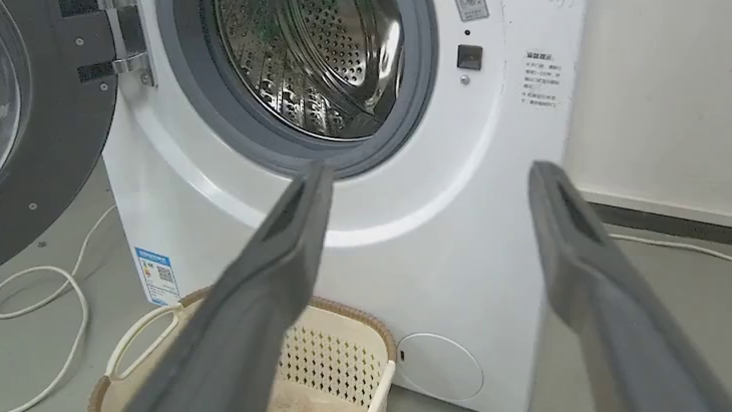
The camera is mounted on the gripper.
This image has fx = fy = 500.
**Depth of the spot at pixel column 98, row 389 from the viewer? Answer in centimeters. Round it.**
56 centimeters, roughly.

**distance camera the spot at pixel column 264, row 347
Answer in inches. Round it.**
The camera is 3 inches from the spot at pixel column 264, row 347.

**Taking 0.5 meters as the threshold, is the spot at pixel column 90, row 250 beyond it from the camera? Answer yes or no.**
yes

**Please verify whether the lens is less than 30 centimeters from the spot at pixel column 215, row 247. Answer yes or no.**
no

